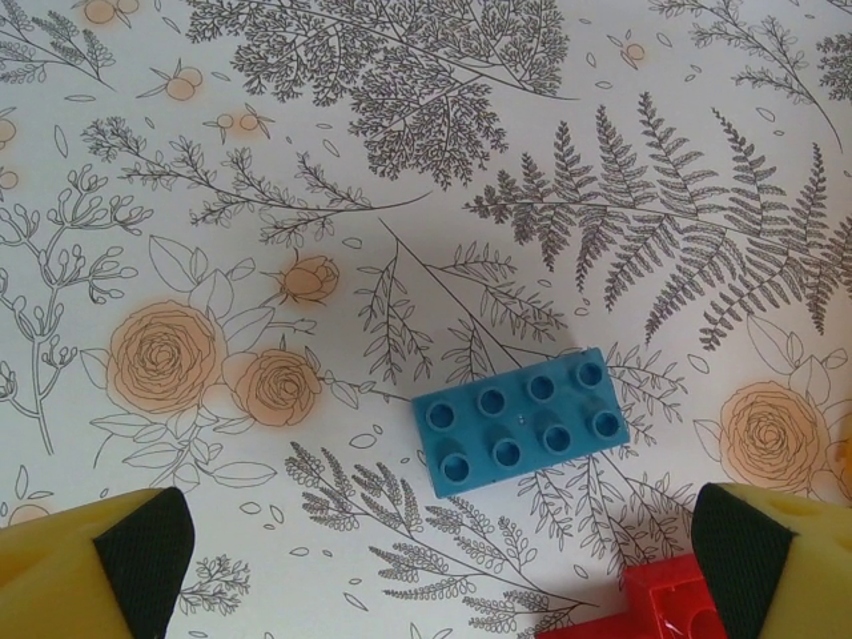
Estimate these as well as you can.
Suppose the clamped red brick at x=672, y=606 gets bumped rightward in the photo. Does that move it toward the centre?
(A) yes
(B) no
Answer: (B)
If a tracker's offset is estimated x minus true x (rightward positive), and it put the estimate on the clamped red brick at x=672, y=606 when the truth was the blue brick at x=510, y=425, is the offset positive or negative?
(A) positive
(B) negative
Answer: (A)
